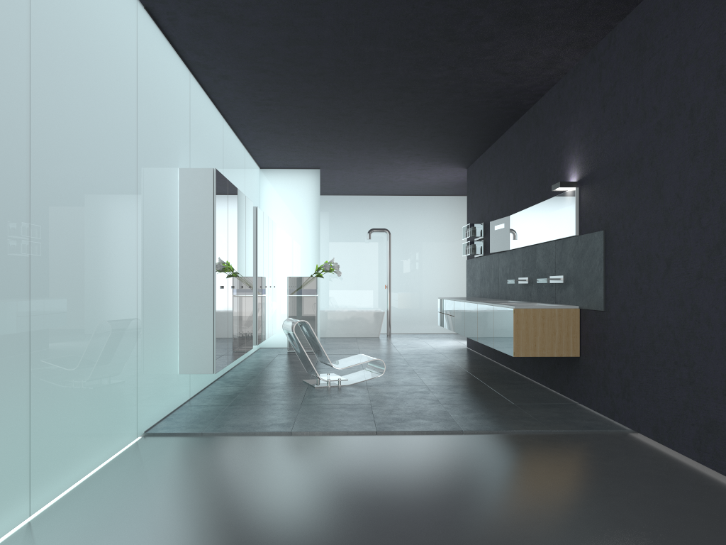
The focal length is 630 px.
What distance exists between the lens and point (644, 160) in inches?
214

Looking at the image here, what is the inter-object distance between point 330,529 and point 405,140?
8260 millimetres

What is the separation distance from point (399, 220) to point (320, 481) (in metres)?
13.3

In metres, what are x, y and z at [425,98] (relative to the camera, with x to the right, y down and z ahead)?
(0.82, -2.48, 8.35)

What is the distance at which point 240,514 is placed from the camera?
3.65 metres

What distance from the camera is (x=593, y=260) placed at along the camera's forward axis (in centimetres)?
650

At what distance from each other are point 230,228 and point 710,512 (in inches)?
227

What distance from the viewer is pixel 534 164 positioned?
338 inches

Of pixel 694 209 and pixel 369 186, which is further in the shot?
pixel 369 186

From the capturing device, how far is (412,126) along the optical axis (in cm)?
979

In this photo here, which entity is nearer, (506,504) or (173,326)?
(506,504)

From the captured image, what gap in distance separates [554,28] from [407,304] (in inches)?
453

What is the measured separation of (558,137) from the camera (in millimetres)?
7641

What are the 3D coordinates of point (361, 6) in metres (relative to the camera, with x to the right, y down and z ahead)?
(-0.02, -2.48, 5.58)

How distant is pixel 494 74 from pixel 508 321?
2903 mm

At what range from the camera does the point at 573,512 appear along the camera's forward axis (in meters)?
3.67

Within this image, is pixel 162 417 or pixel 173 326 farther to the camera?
pixel 173 326

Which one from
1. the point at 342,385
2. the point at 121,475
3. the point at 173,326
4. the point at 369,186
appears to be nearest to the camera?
the point at 121,475

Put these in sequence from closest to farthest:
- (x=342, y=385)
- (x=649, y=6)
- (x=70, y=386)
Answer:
1. (x=70, y=386)
2. (x=649, y=6)
3. (x=342, y=385)

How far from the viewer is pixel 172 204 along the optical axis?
21.4ft

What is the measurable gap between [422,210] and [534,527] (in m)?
14.2

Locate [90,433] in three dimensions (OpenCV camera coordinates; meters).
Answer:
(-1.91, 1.04, 4.41)

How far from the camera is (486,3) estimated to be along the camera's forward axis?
554cm
